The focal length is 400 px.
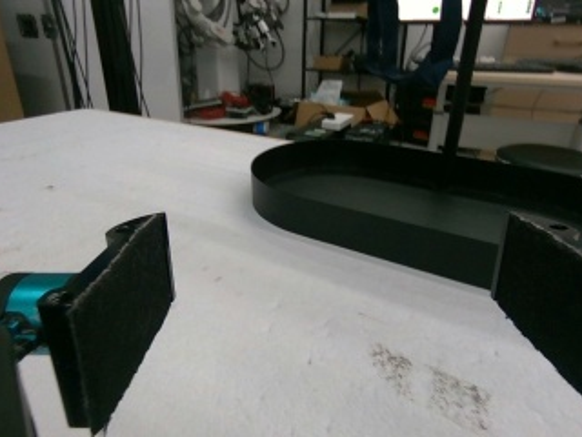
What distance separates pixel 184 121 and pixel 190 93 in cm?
26.8

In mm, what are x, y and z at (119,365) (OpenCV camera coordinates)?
(-32, 27, 73)

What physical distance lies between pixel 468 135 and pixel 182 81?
2031 millimetres

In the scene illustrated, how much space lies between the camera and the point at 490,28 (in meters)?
2.196

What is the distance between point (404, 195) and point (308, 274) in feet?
0.496

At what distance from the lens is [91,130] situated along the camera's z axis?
55.0cm

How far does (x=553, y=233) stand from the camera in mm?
82

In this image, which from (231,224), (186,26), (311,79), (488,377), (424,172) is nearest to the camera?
(488,377)

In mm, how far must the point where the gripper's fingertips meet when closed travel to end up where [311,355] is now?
91

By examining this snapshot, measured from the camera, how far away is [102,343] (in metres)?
0.067

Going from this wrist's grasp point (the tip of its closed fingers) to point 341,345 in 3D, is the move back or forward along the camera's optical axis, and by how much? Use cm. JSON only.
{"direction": "forward", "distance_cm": 7.7}

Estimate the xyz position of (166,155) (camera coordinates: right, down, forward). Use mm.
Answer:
(-141, -71, 446)

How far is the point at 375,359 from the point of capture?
18.1cm

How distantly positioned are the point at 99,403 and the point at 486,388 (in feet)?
0.523

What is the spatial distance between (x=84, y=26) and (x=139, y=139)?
51.94 inches

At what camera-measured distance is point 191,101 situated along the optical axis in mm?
2963

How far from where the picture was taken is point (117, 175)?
388mm

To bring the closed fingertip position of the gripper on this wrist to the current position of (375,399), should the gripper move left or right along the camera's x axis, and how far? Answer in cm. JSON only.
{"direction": "right", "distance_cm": 2.6}

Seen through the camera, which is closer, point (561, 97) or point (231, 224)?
point (231, 224)

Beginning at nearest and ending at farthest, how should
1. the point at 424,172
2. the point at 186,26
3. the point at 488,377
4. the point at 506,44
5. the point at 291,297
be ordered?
the point at 488,377 < the point at 291,297 < the point at 424,172 < the point at 506,44 < the point at 186,26

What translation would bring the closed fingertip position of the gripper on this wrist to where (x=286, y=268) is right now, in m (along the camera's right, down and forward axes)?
(-0.012, 0.025, 0.135)

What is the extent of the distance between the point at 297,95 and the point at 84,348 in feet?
11.669

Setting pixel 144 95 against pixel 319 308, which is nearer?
pixel 319 308

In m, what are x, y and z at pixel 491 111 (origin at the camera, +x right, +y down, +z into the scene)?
(1.100, -0.583, 2.155)

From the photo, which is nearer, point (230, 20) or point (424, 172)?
point (424, 172)

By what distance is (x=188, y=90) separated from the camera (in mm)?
2926

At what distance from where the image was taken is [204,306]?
21.2cm
